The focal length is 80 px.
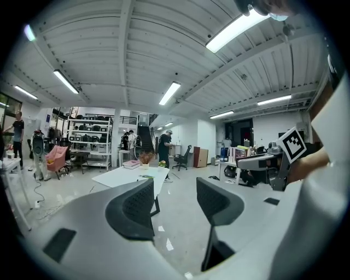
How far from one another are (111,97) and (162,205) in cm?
378.5

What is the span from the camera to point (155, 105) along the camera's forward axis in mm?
3466

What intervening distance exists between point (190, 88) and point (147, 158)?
7.527 ft

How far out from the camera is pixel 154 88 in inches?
90.38

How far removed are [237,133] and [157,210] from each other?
506.5 cm

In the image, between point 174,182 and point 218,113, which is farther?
point 218,113

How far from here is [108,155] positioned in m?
2.522

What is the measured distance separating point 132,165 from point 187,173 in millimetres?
2274

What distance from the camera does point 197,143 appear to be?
12.077 feet

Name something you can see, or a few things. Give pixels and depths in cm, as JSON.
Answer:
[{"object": "distant table", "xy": [118, 178], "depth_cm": 70.7}]

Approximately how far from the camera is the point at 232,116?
3939mm

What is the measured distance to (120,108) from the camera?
9.888 feet

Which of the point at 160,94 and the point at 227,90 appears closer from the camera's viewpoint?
the point at 227,90

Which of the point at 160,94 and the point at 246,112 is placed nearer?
the point at 160,94

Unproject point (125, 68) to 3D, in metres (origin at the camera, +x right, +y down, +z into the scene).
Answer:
(-1.114, -1.579, 1.333)

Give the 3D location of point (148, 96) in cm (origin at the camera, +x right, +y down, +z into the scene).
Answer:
(-97.4, -156.4, 270.3)

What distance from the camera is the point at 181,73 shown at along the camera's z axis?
5.541ft

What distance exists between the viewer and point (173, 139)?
5026mm
